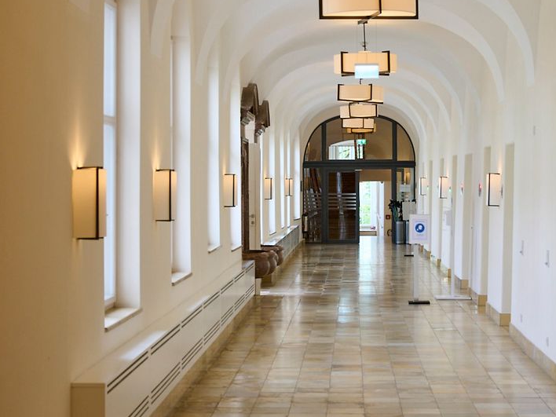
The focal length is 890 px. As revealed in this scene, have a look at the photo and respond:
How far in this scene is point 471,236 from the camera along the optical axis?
52.7ft

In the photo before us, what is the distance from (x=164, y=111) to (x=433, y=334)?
527 cm

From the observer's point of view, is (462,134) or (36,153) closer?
(36,153)

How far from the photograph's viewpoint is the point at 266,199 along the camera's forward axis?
1879 centimetres

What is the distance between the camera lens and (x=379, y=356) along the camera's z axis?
10.1 m

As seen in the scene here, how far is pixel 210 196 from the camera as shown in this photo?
1157cm

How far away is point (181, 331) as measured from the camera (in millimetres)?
7759

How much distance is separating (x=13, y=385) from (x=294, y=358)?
5983 millimetres

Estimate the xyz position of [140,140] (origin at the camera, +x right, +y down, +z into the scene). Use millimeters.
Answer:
(-1091, -538, 7165)

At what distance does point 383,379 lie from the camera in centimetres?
883

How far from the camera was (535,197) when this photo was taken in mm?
9797

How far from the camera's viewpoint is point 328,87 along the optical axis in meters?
24.5

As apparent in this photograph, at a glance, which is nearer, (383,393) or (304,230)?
(383,393)

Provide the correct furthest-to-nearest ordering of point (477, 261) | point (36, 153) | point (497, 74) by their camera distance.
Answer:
point (477, 261) → point (497, 74) → point (36, 153)

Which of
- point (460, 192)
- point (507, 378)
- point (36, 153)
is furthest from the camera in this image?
point (460, 192)

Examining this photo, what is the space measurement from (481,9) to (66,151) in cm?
846

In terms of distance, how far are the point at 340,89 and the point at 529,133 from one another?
6.60 meters

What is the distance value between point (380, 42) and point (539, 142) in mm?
7358

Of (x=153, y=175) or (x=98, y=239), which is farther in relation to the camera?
(x=153, y=175)

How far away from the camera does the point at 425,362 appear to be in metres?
9.71

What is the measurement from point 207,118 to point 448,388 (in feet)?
15.2

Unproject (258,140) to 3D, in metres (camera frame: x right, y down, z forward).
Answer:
(-0.37, -1.31, 17.41)

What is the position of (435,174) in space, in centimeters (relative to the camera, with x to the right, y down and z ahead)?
(413, -89, 2325)
